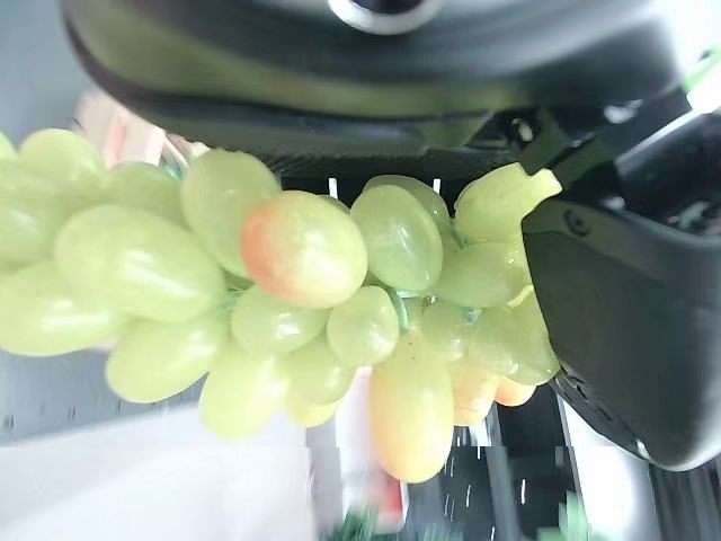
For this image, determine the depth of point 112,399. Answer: Around 57.6 centimeters.
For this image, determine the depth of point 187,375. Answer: Around 8.3 centimeters.
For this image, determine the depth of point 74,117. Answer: Around 50.1 centimeters.
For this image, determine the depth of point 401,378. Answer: Around 8.6 centimeters.
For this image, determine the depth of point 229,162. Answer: Around 7.2 centimeters.
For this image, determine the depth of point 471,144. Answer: Around 6.7 centimeters.
